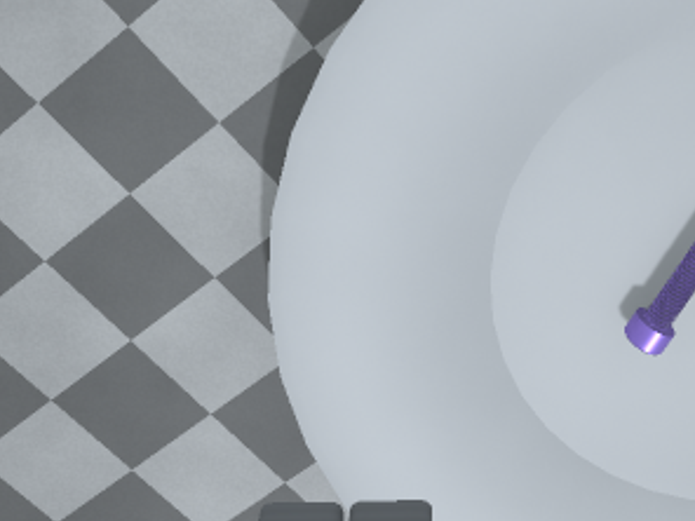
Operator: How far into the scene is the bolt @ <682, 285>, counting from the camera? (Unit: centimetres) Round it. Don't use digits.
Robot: Twenty-one centimetres.
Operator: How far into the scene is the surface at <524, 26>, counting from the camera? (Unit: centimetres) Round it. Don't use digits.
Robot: Nineteen centimetres.
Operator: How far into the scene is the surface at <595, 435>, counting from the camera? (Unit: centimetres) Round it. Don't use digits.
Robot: Twenty-four centimetres.
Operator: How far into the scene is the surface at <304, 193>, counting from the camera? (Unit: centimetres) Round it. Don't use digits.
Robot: Twenty centimetres.
